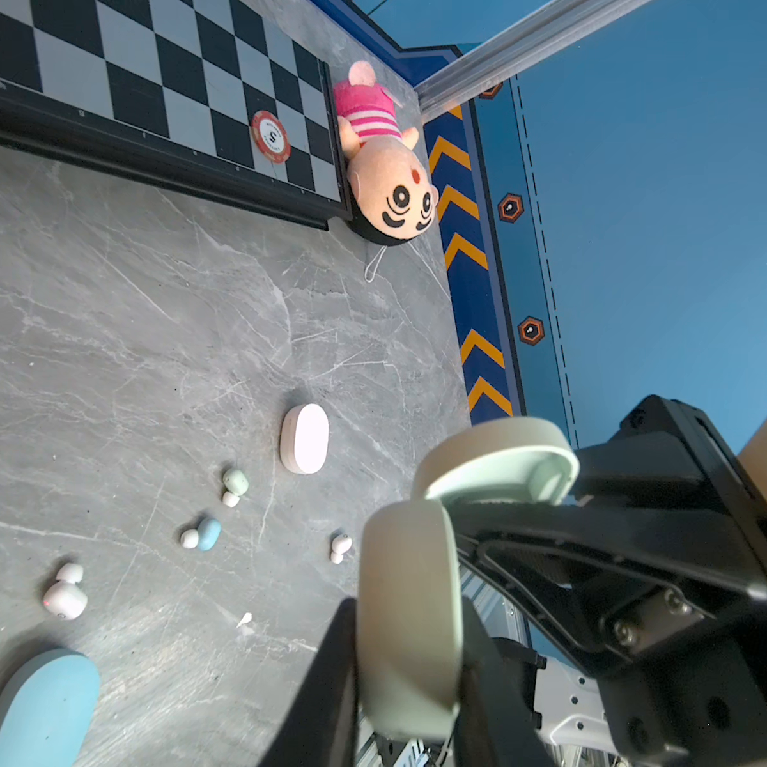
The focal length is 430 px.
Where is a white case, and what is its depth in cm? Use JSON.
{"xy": [305, 438], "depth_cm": 38.3}
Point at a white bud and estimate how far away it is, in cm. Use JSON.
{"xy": [65, 598], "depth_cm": 24.0}
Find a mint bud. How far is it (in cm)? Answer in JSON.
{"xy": [234, 480], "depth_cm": 33.5}
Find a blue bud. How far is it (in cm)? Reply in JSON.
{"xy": [208, 532], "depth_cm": 31.2}
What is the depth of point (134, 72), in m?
0.285
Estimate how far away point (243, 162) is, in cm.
35.1
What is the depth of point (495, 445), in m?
0.113
